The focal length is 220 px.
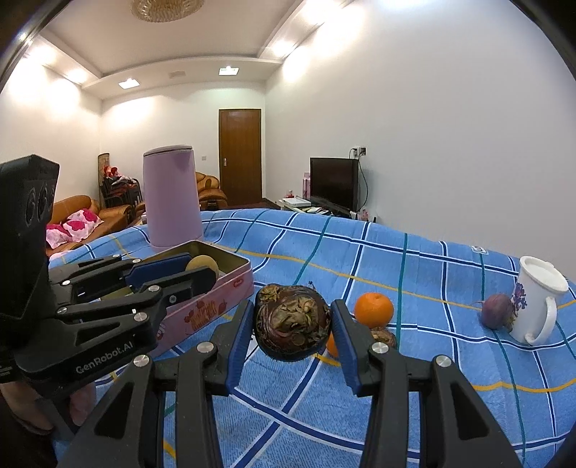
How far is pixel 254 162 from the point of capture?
4.245m

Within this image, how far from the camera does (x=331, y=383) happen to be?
6.57 inches

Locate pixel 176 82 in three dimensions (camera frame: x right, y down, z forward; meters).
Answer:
(-2.218, -3.228, 2.967)

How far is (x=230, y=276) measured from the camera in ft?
0.848

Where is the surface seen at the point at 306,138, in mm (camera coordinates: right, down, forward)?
(205, -1379, 2530)

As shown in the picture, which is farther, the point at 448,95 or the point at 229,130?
the point at 229,130

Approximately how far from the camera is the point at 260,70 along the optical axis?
307.7cm

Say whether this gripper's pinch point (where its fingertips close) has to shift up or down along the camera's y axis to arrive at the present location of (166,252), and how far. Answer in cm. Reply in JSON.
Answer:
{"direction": "up", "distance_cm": 3.0}

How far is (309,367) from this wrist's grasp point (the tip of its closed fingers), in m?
0.095

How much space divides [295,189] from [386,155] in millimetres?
1754

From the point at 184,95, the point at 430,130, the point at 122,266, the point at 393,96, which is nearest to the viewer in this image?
the point at 122,266

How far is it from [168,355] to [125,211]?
3.448 meters

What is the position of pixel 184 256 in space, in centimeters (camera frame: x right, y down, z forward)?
(-8.3, 0.6, 15.9)

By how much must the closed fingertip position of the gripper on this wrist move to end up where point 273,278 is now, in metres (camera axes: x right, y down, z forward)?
(-0.027, 0.009, 0.205)

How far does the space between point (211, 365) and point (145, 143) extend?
15.292ft

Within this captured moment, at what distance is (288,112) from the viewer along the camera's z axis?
9.538ft

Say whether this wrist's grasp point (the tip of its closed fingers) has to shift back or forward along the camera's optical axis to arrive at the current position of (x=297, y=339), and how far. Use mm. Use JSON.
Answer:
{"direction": "back", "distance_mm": 29}

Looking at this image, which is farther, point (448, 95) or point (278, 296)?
point (448, 95)

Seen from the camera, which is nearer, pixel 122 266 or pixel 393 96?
pixel 122 266

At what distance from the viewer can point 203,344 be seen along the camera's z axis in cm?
7.6

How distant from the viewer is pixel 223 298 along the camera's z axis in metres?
0.252

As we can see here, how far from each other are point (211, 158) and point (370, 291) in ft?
14.280

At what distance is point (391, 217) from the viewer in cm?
153.3

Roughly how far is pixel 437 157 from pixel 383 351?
1441 mm

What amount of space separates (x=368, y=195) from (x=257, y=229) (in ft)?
5.013

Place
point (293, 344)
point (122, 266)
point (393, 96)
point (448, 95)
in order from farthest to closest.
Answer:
point (393, 96) → point (448, 95) → point (122, 266) → point (293, 344)

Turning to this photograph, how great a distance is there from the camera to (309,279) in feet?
1.067
